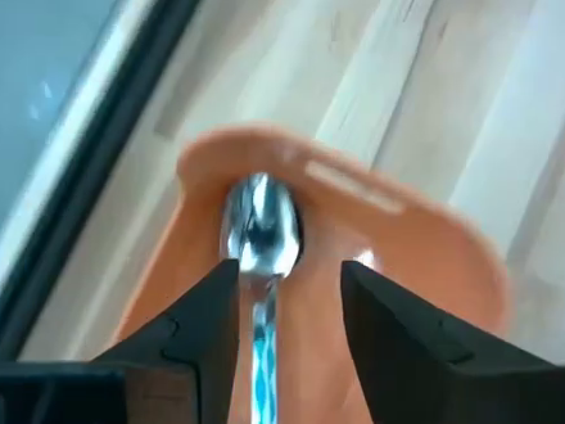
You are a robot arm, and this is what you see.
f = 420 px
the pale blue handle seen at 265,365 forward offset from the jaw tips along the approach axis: 0.083 metres
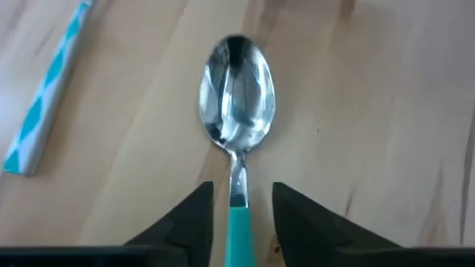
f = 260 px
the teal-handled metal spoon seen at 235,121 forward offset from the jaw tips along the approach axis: 0.024 metres
